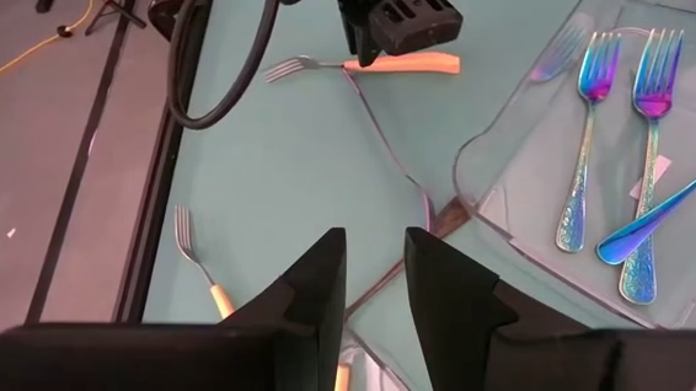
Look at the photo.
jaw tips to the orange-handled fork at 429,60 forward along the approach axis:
28.3 cm
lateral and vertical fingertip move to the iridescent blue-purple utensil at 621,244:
Right by 18.4 cm, down by 8.2 cm
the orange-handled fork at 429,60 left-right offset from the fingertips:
Right by 7.4 cm
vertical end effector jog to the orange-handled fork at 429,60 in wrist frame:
Up by 2.8 cm
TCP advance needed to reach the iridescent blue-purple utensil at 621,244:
14.2 cm
